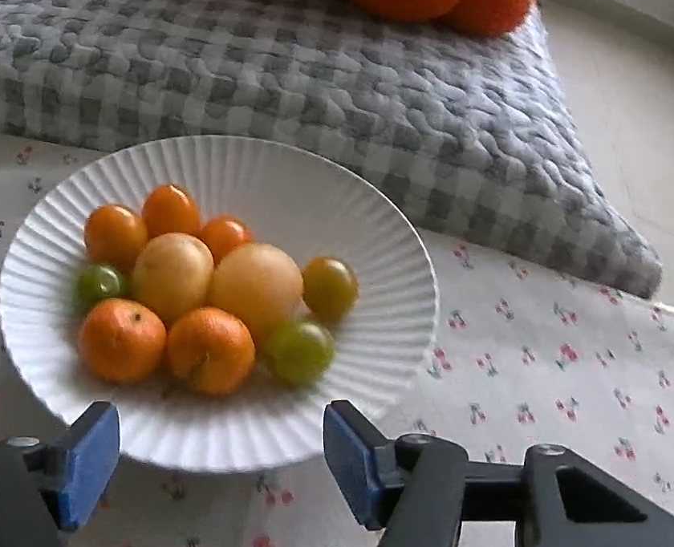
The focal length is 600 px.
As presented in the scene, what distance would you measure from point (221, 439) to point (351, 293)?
9.7 centimetres

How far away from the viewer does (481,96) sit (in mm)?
402

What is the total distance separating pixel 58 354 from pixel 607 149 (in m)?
1.395

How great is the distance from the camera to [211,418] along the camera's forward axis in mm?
243

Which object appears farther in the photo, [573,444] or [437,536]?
[573,444]

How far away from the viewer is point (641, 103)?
157.5 centimetres

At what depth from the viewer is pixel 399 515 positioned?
75mm

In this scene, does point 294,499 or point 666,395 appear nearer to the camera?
point 294,499

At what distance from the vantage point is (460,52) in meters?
0.448

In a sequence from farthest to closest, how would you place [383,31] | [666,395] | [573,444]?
1. [383,31]
2. [666,395]
3. [573,444]

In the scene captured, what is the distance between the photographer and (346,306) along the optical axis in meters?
0.289

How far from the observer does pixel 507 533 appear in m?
0.262

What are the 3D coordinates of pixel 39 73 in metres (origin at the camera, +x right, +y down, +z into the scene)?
(-0.203, -0.143, 0.363)

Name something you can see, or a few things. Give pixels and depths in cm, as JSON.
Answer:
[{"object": "small tomatoes", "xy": [300, 350], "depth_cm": 25.7}, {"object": "white ribbed plate", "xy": [387, 244], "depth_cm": 32.0}, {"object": "cherry-print cloth", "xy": [587, 372], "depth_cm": 34.1}]

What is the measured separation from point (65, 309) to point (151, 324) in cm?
5.5

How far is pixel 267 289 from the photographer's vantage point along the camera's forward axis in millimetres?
268

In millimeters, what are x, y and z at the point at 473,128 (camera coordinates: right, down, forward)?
(93, -95, 383)

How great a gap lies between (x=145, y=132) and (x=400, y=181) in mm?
171
